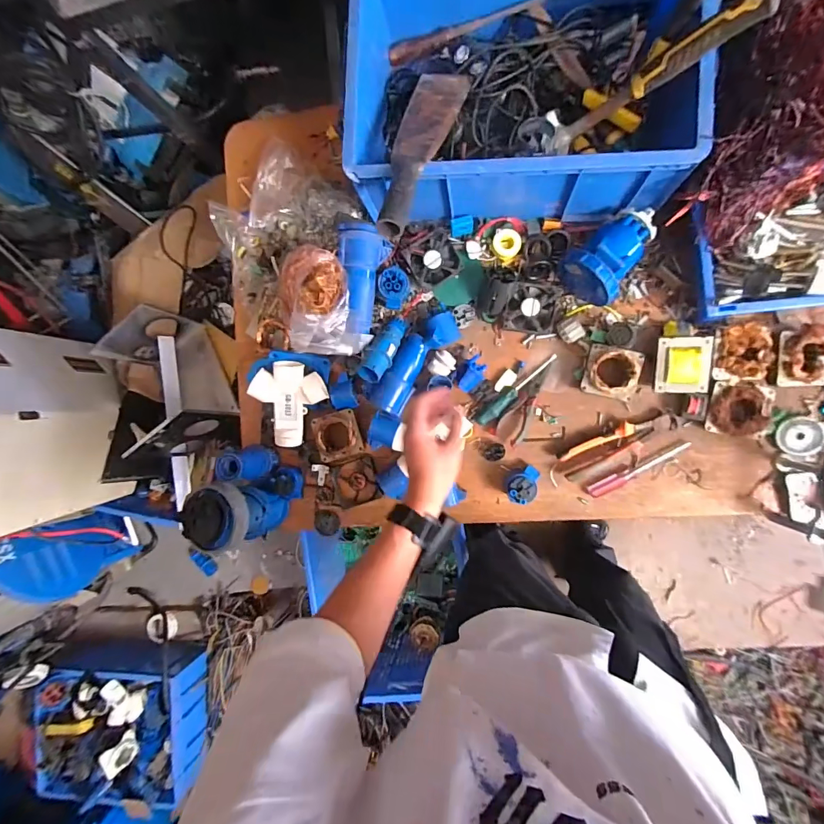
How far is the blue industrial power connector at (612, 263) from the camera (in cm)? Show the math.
Opposite edges: (643, 211), (585, 303)
Physical size ≈ 17.0 cm
Apparent size = √((643 − 585)² + (303 − 211)²) = 109 px
Focal length ≈ 420 px
Distance = focal length × physical size / apparent size = 420 × 17.0 / 109 = 65.5 cm
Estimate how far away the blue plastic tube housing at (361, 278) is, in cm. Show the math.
Opposite edges: (365, 222), (360, 335)
Physical size ≈ 19.3 cm
Apparent size = √((365 − 360)² + (335 − 222)²) = 113 px
Distance = focal length × physical size / apparent size = 420 × 19.3 / 113 = 71.7 cm
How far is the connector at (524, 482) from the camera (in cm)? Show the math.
Opposite edges: (525, 465), (525, 504)
Physical size ≈ 6.8 cm
Apparent size = 504 − 465 = 39 px
Distance = focal length × physical size / apparent size = 420 × 6.8 / 39 = 73.2 cm
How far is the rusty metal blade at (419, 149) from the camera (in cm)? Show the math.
Opposite edges: (456, 75), (382, 233)
Physical size ≈ 25.4 cm
Apparent size = √((456 − 382)² + (233 − 75)²) = 174 px
Distance = focal length × physical size / apparent size = 420 × 25.4 / 174 = 61.3 cm
